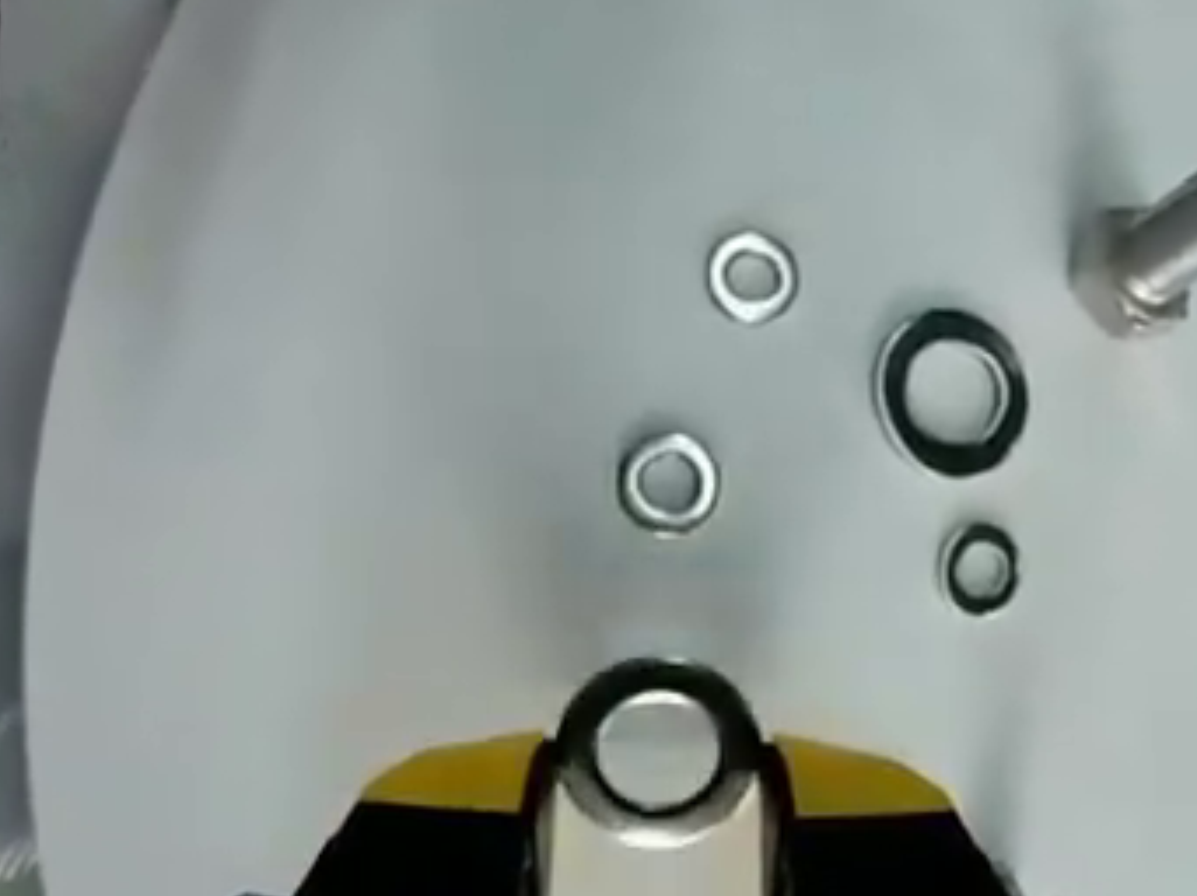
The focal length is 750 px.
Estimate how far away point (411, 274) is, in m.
0.15
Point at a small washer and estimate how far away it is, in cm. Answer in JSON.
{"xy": [750, 246], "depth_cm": 14.9}
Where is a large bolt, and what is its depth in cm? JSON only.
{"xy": [1139, 257], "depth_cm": 12.8}
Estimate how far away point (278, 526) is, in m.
0.14
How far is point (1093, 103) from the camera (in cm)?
15.7
